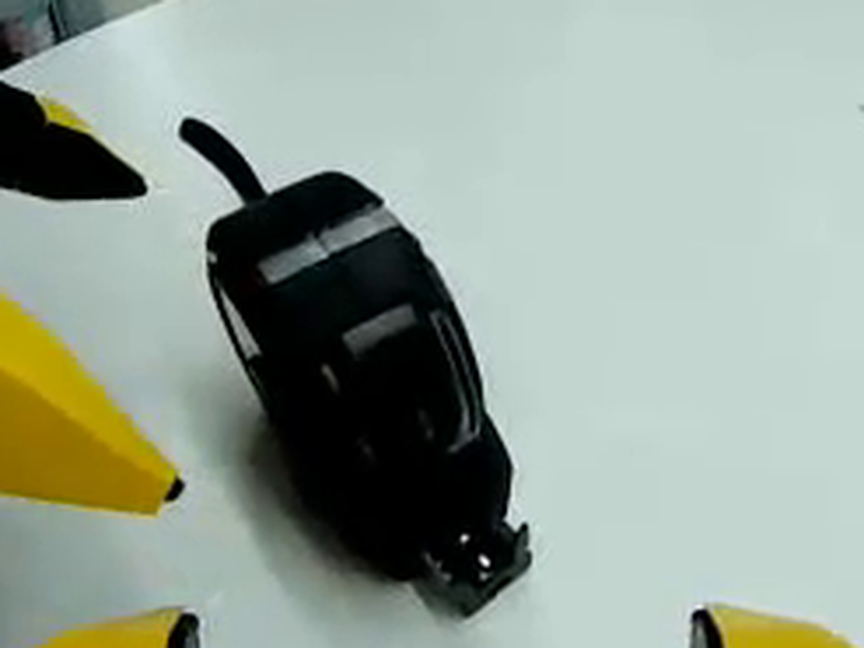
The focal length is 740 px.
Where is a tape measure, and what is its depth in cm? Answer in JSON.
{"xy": [358, 348], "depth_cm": 15.4}
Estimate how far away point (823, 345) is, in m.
0.236
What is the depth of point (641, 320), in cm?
25.2
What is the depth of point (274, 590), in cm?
18.6
